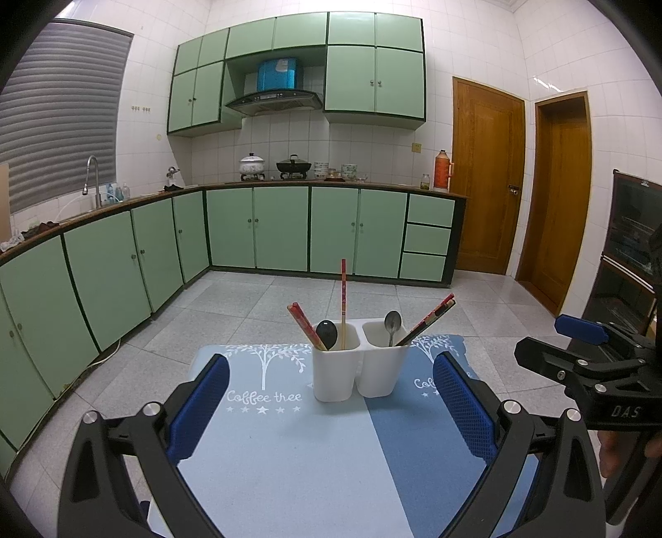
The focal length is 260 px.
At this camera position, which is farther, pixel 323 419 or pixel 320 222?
pixel 320 222

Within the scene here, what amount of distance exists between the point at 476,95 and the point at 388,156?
1202mm

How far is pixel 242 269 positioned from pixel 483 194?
2.431m

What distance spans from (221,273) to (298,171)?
1111mm

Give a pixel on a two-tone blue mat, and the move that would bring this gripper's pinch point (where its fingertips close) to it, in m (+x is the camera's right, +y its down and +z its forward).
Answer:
(289, 455), offset (-0.059, 0.210, 0.164)

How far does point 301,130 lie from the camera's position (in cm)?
207.4

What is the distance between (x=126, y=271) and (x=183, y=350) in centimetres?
57.6

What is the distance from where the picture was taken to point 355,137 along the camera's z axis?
2.055 metres

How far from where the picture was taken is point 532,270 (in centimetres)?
216.2

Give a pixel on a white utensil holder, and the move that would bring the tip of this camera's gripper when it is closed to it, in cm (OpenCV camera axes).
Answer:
(356, 372), offset (3.9, 10.7, 25.1)

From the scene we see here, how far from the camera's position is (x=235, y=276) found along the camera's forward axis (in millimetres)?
2062

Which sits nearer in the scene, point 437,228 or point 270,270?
point 437,228

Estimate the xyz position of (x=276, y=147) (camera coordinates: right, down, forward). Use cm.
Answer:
(-52.9, -128.5, 216.3)

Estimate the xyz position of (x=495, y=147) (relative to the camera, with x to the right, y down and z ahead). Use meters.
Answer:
(1.638, -1.334, 1.882)

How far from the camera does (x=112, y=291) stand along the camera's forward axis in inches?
40.15

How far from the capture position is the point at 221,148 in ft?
7.216

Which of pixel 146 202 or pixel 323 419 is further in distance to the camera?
pixel 146 202

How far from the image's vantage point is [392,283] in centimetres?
203.5

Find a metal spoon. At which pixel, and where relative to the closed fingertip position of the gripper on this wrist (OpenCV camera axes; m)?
[392,325], offset (0.100, 0.038, 0.277)

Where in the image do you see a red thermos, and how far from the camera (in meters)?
[441, 170], 1.727 meters

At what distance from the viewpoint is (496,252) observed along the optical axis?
233.3cm

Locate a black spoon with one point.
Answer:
(327, 335)
